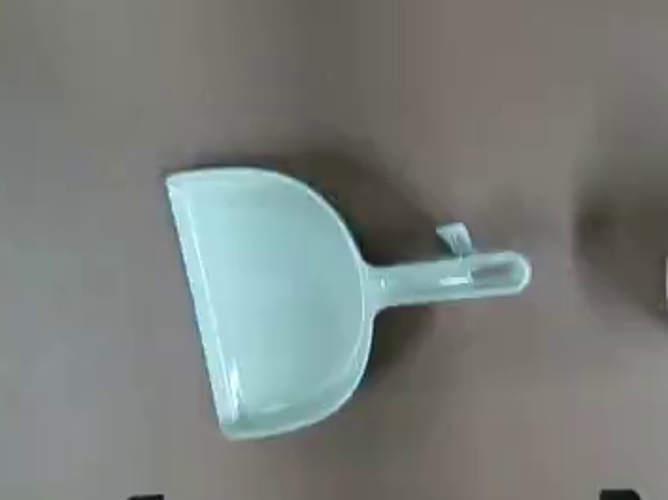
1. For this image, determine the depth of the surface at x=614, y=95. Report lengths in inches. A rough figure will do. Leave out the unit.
23
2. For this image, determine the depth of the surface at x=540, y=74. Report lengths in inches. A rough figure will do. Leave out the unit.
23
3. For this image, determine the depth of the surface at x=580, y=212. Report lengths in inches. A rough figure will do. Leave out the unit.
23
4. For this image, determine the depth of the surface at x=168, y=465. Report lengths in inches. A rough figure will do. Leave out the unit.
27
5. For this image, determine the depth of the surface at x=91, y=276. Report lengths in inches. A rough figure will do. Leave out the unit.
27
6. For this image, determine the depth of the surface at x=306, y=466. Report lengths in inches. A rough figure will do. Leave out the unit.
26
